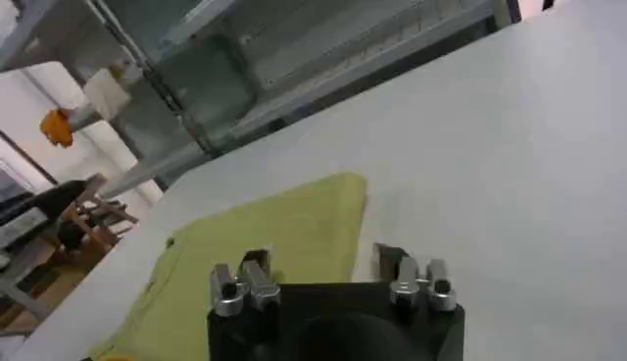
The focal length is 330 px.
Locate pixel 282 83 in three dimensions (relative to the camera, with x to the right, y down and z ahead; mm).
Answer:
(-145, -426, 1346)

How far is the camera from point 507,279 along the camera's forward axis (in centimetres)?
17.3

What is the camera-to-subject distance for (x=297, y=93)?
43.27 inches

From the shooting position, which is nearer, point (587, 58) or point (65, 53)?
point (587, 58)

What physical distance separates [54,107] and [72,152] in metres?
0.360

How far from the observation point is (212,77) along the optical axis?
123.0cm

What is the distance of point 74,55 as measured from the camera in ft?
5.381

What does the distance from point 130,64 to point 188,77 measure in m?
0.238

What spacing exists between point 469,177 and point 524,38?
249mm

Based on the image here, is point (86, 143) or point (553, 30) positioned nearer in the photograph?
point (553, 30)

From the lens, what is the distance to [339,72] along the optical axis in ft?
3.346

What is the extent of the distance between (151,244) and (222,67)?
0.970 m

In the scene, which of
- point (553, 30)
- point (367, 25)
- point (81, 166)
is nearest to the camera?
point (553, 30)

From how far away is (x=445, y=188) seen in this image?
0.835ft

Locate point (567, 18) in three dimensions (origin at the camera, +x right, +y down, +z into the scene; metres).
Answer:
(0.284, -0.191, 0.365)

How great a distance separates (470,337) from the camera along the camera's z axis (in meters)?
0.160

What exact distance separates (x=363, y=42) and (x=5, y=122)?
105.83 inches

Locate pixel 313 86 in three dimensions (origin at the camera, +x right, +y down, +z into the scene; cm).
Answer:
(-1.5, -32.3, 105.2)

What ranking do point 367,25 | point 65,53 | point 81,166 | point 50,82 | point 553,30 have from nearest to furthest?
1. point 553,30
2. point 367,25
3. point 65,53
4. point 50,82
5. point 81,166

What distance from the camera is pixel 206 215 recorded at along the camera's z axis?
1.611 feet

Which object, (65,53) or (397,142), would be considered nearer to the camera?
(397,142)

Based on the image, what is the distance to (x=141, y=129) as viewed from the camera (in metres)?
1.818

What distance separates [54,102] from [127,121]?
0.787 metres
